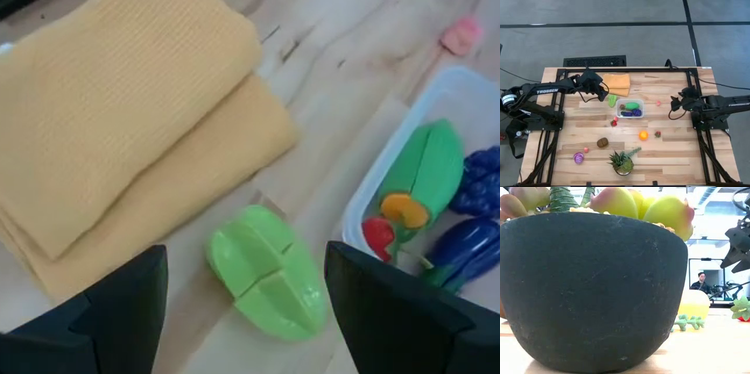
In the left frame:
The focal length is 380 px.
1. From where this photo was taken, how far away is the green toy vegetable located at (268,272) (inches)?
Roughly 7.6 in from the viewpoint.
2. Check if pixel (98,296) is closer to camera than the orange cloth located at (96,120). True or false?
true
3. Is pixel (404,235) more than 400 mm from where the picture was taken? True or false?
false
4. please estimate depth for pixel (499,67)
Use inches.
Looks like 15.0 in.
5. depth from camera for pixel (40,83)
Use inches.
7.3 in from the camera.
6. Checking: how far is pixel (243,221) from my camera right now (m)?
Its depth is about 0.200 m.
